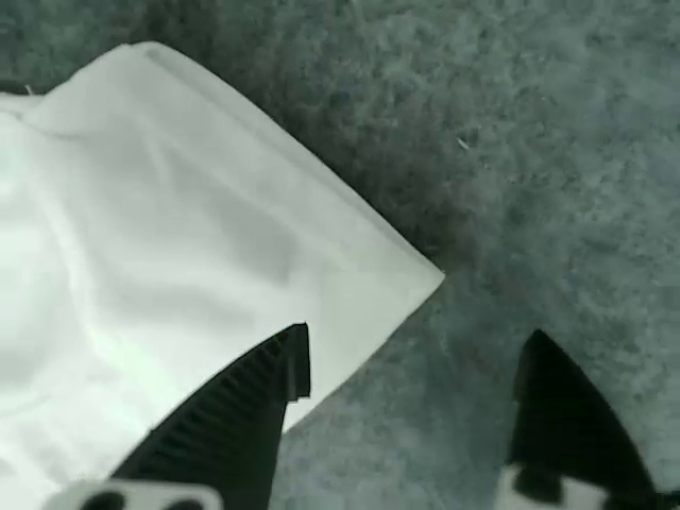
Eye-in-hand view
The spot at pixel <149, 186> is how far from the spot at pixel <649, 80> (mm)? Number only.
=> 139
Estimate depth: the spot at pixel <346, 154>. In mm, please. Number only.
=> 135
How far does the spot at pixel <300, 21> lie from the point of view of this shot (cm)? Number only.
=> 12.4
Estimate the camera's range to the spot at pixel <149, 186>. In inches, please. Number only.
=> 5.4
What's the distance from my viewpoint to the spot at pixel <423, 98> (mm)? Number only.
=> 129
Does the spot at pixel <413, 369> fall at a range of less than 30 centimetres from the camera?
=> Yes
